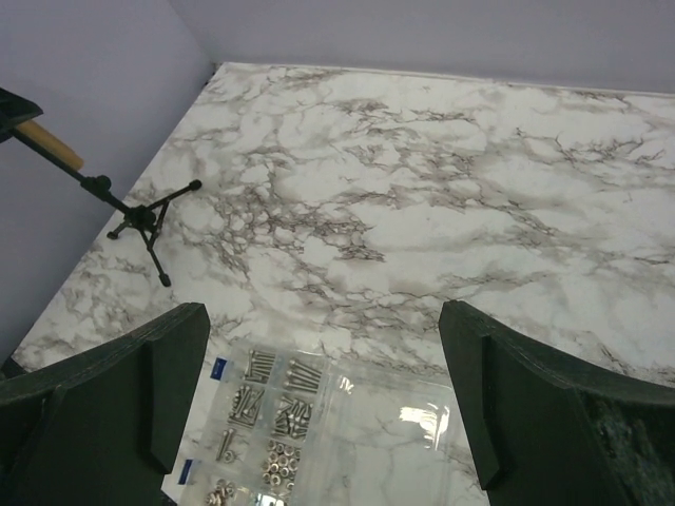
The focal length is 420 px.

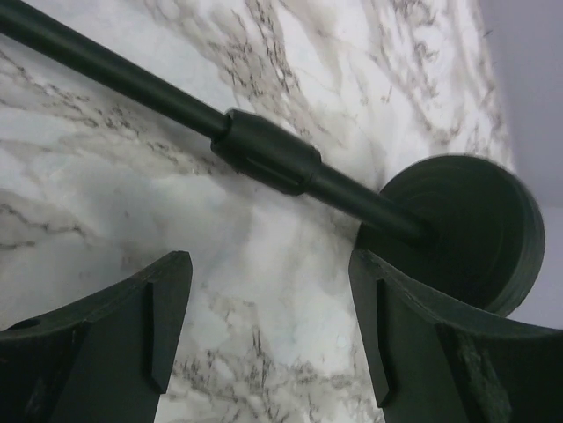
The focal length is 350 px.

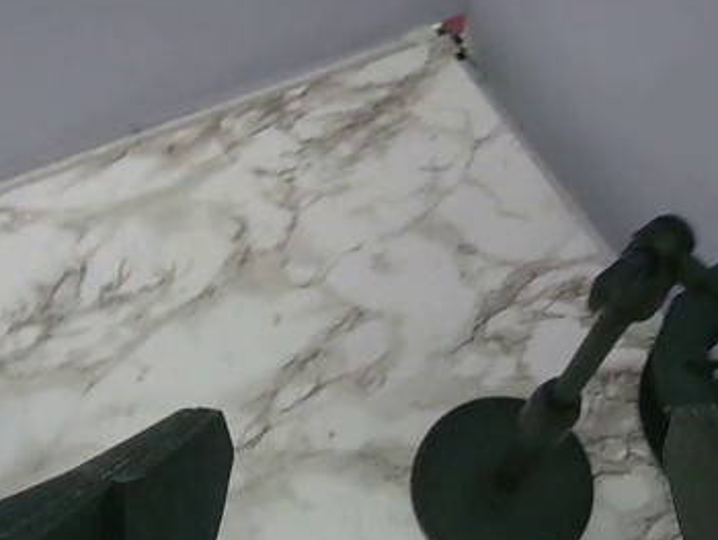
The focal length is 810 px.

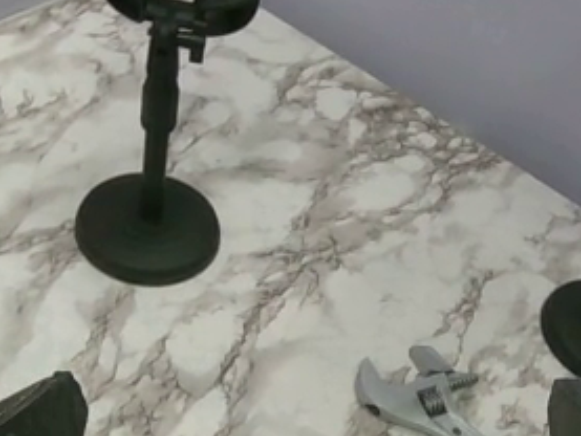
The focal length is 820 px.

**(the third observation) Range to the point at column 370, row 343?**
roughly 0.520 metres

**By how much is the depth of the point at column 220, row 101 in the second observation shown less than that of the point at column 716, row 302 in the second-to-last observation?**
0.051 metres

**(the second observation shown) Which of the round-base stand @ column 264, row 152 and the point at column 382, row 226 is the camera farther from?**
the point at column 382, row 226

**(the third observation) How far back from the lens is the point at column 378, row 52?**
roughly 0.645 metres

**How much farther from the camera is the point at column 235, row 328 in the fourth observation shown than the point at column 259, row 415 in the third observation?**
0.112 metres

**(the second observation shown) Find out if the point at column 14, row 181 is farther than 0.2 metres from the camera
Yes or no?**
no

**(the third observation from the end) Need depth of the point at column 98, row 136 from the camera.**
roughly 0.133 metres

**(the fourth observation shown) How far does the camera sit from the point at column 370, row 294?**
roughly 0.656 metres

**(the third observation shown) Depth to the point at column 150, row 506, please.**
roughly 0.118 metres

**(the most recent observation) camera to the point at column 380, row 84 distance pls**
roughly 0.870 metres

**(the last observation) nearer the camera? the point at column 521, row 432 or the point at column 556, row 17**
the point at column 521, row 432

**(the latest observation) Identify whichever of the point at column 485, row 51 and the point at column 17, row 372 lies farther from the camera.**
the point at column 485, row 51

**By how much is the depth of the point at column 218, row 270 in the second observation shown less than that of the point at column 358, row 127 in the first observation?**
0.497 metres

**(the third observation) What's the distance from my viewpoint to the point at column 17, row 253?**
roughly 0.550 metres

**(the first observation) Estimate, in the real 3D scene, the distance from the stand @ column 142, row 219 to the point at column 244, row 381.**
roughly 0.325 metres

